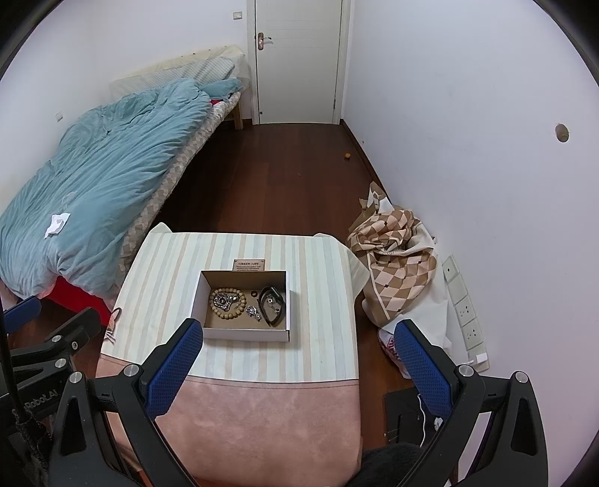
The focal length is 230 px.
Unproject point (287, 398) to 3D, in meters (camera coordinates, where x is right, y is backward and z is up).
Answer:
(-0.018, -0.358, -0.256)

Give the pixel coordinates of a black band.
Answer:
[271, 305]

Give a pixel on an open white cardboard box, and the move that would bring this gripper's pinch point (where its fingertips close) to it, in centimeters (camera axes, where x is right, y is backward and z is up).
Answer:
(245, 334), offset (-9.3, -25.6, -10.4)

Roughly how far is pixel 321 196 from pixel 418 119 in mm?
767

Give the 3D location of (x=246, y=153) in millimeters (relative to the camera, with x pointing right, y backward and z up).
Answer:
(-428, -1764, 841)

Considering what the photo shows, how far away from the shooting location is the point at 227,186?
1.48 m

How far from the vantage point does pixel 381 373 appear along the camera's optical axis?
30.66 inches

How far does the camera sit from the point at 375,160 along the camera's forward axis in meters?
1.47

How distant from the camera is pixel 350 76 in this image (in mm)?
1662

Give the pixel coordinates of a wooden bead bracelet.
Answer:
[227, 299]

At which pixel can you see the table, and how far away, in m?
(321, 299), 0.484 m

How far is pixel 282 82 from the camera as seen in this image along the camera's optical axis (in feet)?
6.01

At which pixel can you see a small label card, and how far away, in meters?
[248,264], 0.537 meters

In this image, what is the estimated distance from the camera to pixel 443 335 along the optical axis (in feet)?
2.15

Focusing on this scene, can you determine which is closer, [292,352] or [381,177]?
[292,352]

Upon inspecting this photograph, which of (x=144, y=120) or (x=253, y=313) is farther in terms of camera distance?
(x=144, y=120)

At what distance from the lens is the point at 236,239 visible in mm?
581

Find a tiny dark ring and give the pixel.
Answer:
[254,293]

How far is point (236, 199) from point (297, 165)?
0.57m

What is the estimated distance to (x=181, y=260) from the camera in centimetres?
53.7

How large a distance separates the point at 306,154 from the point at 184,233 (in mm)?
1444

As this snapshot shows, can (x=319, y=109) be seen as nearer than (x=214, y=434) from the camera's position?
No

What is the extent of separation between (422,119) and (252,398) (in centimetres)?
117.6
